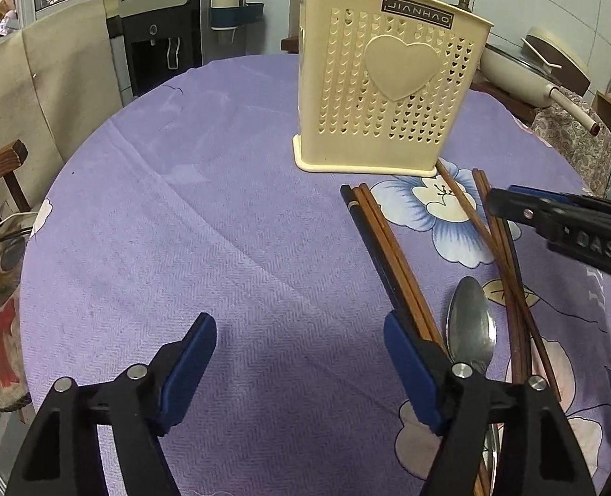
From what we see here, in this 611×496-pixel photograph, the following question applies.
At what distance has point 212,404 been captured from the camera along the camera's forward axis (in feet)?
0.371

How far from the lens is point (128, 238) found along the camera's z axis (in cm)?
17.0

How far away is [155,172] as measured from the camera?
21.5cm

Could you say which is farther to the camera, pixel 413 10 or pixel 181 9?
pixel 181 9

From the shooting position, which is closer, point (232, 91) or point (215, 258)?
point (215, 258)

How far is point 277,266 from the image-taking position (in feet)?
0.546

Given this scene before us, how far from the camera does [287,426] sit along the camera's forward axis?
11.0 centimetres

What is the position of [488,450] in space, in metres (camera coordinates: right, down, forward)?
(0.098, 0.109, 0.098)

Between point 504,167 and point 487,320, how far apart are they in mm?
234

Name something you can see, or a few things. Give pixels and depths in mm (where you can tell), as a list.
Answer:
- cream perforated utensil holder [388, 80]: 166 mm
- pot [529, 76]
- water dispenser [163, 34]
- metal spoon [471, 322]: 135 mm
- purple flowered tablecloth [209, 224]: 183 mm

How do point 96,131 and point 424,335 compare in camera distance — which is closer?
point 424,335

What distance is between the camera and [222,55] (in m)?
0.685

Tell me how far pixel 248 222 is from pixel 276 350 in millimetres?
89

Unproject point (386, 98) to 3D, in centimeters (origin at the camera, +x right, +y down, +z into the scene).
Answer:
(5.9, -10.7, 17.9)

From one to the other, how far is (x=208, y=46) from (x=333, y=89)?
708mm

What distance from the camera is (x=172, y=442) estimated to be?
0.098 m

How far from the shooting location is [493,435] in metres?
0.102

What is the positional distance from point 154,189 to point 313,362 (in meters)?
0.177
